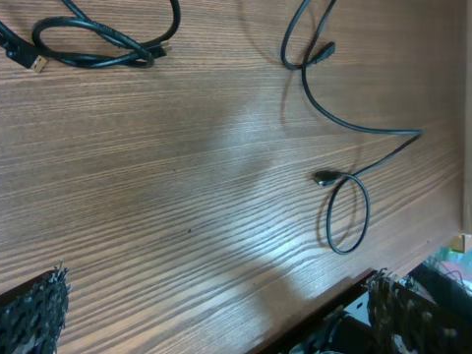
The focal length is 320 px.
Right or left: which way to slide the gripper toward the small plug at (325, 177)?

right

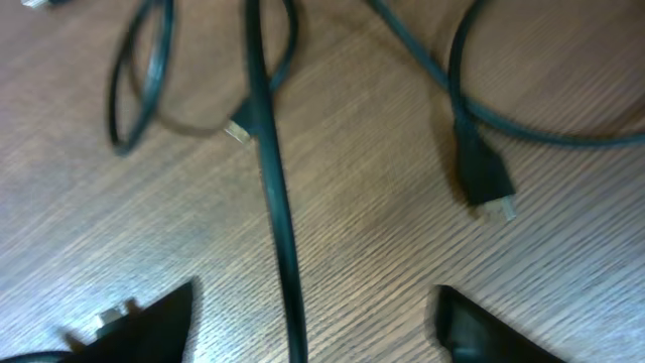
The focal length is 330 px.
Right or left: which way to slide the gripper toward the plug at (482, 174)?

right

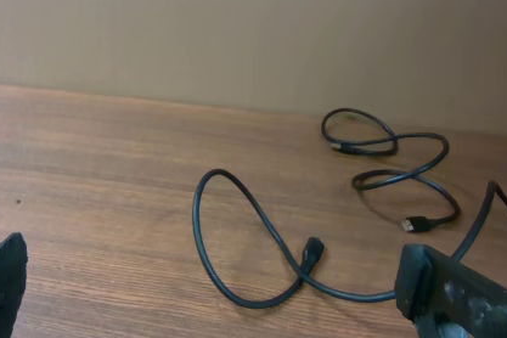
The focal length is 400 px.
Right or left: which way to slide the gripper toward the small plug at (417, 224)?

right

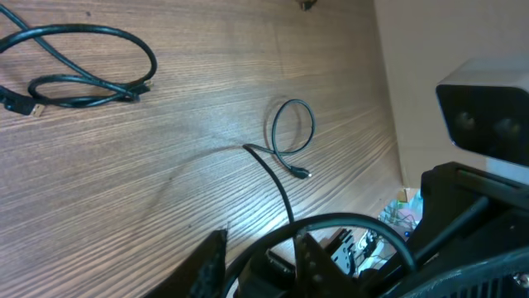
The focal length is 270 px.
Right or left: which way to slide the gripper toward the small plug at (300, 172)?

right

